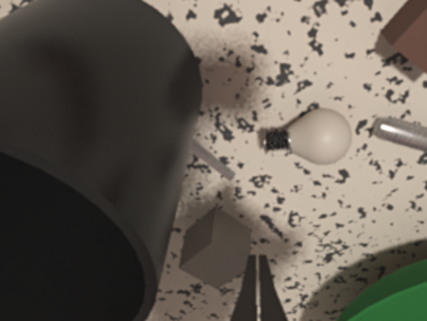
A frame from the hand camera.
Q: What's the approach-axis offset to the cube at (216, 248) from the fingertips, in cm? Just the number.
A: 6.8
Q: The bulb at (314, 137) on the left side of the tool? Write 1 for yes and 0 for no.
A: 0
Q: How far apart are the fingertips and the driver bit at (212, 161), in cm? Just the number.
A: 9.6
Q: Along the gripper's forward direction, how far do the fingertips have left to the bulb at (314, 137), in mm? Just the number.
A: 70
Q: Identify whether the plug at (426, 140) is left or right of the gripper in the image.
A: right
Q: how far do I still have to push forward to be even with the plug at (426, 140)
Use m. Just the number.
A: 0.082
